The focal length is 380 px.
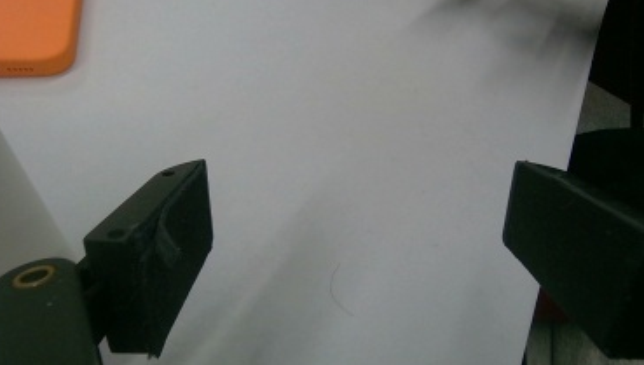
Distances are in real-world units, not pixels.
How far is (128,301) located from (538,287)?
0.183m

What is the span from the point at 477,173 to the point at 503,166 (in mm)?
20

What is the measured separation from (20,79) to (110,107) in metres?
0.047

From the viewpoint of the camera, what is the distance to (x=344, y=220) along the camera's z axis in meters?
0.181

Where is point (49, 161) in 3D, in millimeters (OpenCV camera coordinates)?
(-121, -9, 167)

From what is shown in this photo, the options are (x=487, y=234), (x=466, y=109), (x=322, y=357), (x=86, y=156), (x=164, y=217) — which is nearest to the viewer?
(x=164, y=217)

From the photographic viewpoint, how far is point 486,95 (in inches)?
10.19

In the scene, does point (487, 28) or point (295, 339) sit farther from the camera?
point (487, 28)

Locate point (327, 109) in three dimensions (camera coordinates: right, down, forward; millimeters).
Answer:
(3, -43, 220)

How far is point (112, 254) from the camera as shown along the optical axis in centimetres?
6.3

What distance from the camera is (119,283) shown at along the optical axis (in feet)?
0.213

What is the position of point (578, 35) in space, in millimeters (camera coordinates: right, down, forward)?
(228, -130, 333)

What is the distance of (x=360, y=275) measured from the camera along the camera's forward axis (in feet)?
0.551

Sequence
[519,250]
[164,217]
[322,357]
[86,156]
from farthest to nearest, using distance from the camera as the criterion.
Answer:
[86,156] → [322,357] → [519,250] → [164,217]

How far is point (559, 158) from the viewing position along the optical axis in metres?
0.238

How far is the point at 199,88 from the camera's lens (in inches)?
8.22

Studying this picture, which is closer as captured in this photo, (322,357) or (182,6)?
(322,357)

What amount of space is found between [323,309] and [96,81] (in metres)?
0.165

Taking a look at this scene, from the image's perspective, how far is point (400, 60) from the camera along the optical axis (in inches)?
10.29

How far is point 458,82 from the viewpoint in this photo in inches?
10.24

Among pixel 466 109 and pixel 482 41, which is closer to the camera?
pixel 466 109

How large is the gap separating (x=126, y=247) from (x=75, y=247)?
108 millimetres

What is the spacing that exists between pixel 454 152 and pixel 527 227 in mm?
135
